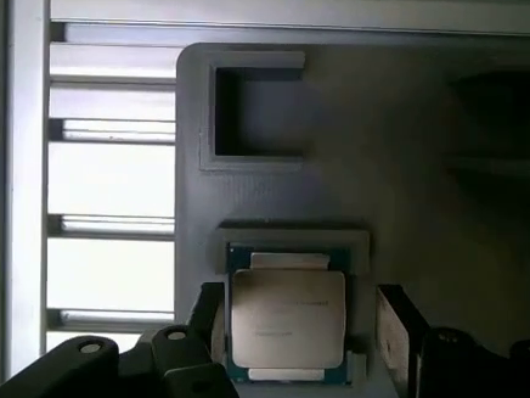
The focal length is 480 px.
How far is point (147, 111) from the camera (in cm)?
19.7
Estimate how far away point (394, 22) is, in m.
0.195
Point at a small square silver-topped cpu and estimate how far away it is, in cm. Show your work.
Location: (286, 312)
Endpoints: (231, 318), (345, 318)
Size in the image = 345 - 231 = 114 px
True size ≈ 4.3 cm
Distance = focal length · true size / size in the image = 480 · 4.3 / 114 = 18.1 cm
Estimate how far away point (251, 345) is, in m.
0.179
